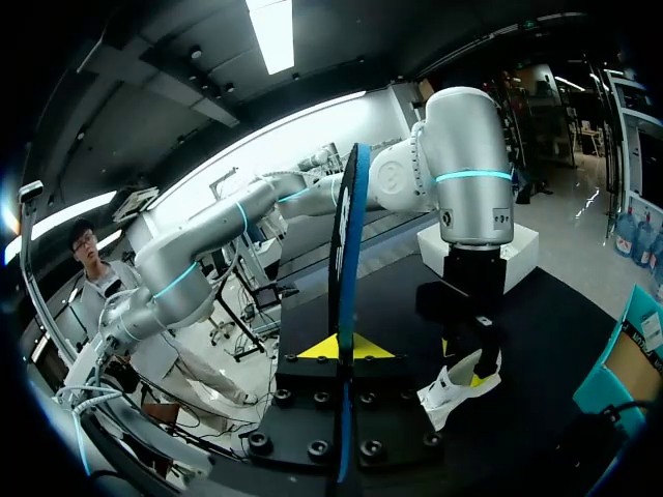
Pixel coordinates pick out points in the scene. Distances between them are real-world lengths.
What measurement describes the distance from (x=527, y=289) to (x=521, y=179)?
2.967 metres

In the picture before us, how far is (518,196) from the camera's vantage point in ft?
7.756

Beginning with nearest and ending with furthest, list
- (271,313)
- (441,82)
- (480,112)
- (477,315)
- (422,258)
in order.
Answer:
(480,112), (477,315), (422,258), (271,313), (441,82)

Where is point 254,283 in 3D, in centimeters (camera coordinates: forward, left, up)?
(216.9, 99.3, -30.4)

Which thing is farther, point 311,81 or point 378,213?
point 311,81

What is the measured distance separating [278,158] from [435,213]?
3.801 m

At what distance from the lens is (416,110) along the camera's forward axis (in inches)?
156.65

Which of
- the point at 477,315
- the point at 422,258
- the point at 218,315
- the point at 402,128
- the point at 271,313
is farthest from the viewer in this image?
the point at 402,128

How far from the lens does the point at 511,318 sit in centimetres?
47.4

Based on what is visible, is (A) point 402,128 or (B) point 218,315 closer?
(B) point 218,315

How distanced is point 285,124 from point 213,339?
4177 millimetres

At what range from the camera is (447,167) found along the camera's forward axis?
8.52 inches

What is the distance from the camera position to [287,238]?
201.8 centimetres

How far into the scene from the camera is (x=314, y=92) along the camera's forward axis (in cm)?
364.9

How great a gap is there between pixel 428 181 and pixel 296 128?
4.624m

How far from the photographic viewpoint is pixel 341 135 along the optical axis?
4.102 m

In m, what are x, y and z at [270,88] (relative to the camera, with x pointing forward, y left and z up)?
(3.334, 1.582, 3.454)

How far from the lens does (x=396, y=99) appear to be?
3.916 m

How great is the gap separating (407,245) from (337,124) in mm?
4061

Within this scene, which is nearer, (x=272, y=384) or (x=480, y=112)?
(x=480, y=112)

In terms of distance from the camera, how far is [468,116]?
0.570 ft

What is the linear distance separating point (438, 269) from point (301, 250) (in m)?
1.084

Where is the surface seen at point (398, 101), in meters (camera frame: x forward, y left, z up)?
(3.918, -1.149, 3.438)
